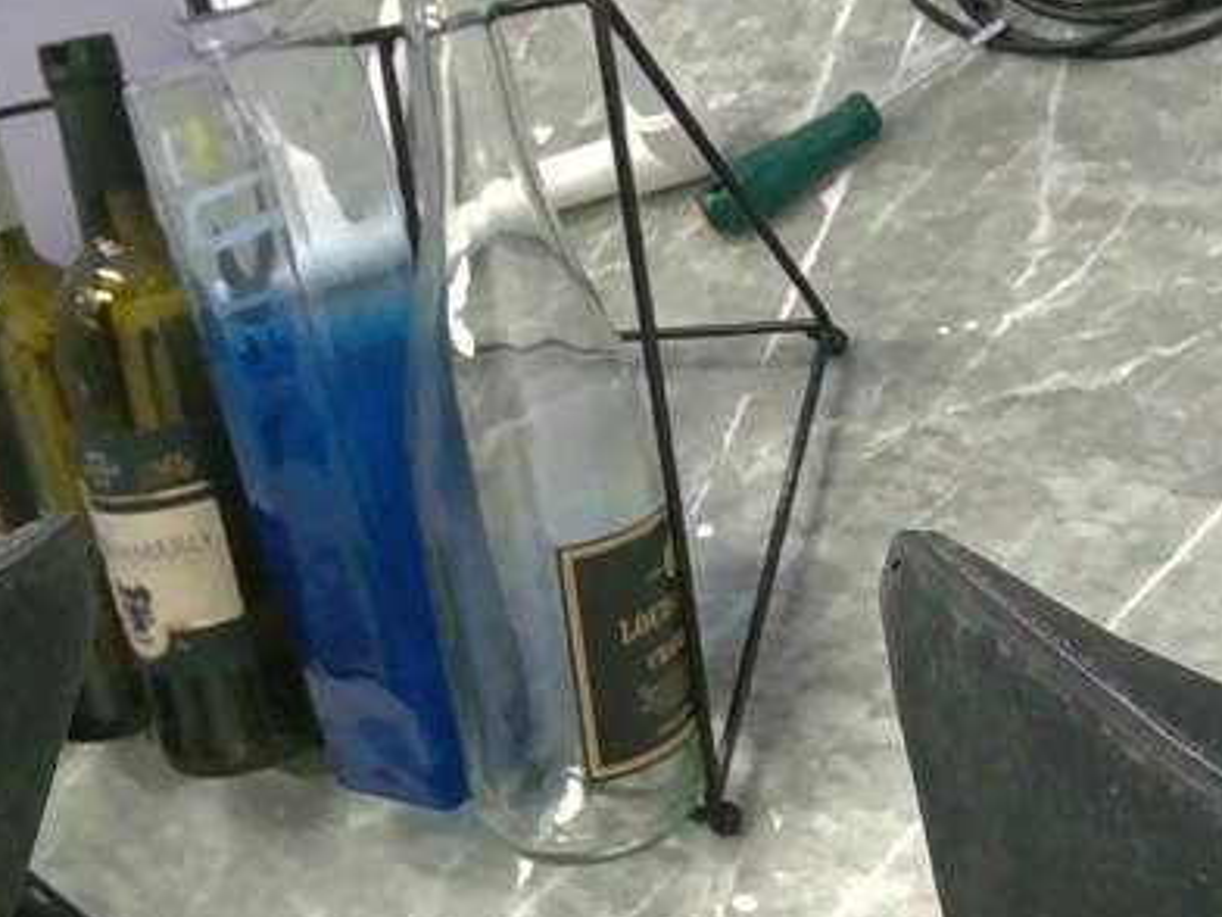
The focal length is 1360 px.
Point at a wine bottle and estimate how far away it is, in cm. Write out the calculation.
Pixel: (201, 606)
Edge pixels: (69, 172), (248, 769)
Size in the image = sqrt((248 - 69)^2 + (769 - 172)^2) = 623 px
Actual size ≈ 24.6 cm
Distance = focal length * actual size / size in the image = 1360 * 24.6 / 623 = 53.7 cm
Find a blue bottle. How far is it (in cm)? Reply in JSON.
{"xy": [263, 141], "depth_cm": 44.0}
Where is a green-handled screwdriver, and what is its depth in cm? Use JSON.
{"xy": [805, 154], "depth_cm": 58.3}
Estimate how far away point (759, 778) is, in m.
0.477
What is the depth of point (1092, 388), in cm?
48.6
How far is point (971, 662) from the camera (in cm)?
11.9
